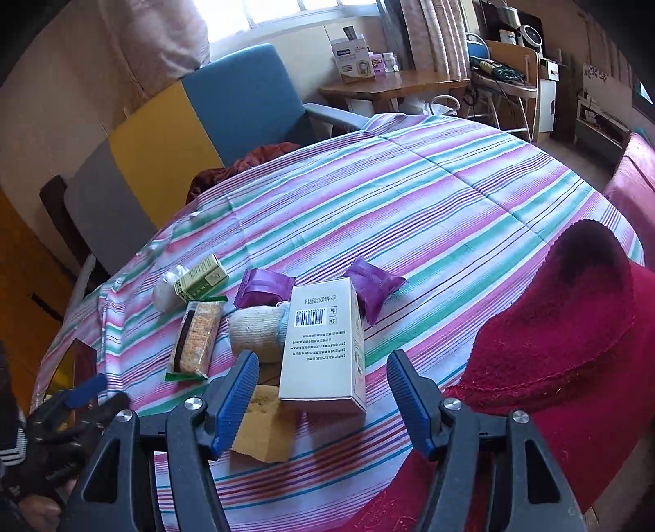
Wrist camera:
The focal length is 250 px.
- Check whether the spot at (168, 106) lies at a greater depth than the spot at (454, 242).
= yes
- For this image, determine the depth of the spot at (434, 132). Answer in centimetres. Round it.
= 42
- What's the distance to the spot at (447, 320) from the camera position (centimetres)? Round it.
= 20
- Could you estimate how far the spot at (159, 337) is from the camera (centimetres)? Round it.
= 30
